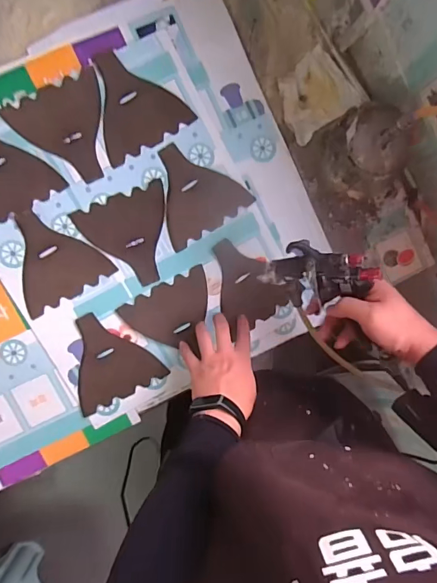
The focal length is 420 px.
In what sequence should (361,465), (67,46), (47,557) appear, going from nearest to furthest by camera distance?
1. (361,465)
2. (67,46)
3. (47,557)

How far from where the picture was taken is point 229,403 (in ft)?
1.65

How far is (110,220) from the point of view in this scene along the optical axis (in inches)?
24.83

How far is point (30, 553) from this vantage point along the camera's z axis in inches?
53.29

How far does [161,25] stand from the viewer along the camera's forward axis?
62.2 centimetres

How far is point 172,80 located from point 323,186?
266mm

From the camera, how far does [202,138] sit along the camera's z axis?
2.074 feet

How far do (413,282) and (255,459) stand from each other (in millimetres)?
538

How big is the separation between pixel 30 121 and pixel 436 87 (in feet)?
1.77

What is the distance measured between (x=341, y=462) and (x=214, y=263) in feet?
1.11

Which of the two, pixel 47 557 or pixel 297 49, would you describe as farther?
pixel 47 557

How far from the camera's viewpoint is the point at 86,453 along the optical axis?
1525 mm

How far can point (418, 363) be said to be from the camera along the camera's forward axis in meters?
0.43

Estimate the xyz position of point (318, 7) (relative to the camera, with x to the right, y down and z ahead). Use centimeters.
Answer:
(14.8, -41.2, 62.3)

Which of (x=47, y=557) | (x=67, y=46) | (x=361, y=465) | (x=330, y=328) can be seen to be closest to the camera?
(x=361, y=465)

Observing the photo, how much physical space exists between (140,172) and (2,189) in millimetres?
191

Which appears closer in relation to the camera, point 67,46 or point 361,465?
point 361,465

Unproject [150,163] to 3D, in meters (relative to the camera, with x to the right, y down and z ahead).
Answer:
(-0.095, -0.184, 0.629)

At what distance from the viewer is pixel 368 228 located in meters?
0.65

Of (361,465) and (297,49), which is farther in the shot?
(297,49)

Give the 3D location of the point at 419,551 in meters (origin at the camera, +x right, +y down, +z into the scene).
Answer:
(0.125, 0.161, 0.242)

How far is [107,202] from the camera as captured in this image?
630 mm

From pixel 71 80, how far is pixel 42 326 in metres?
0.35
